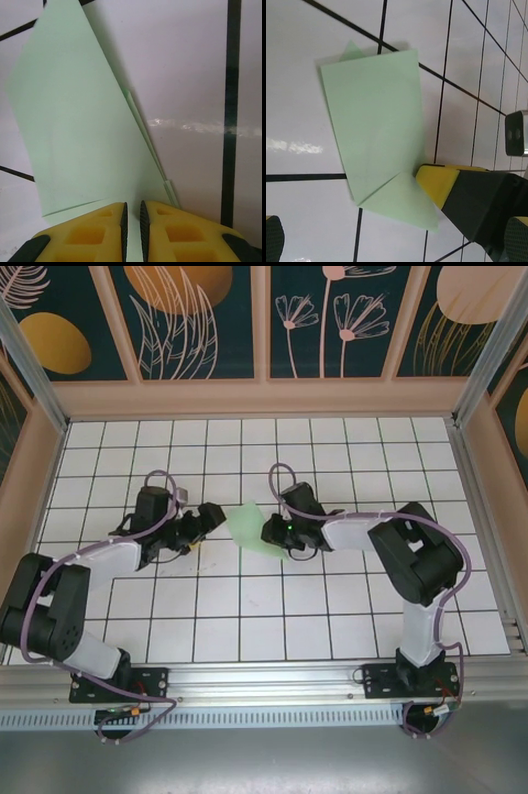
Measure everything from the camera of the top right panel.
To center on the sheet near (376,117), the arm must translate left.
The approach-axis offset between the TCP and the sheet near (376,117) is 10 centimeters.
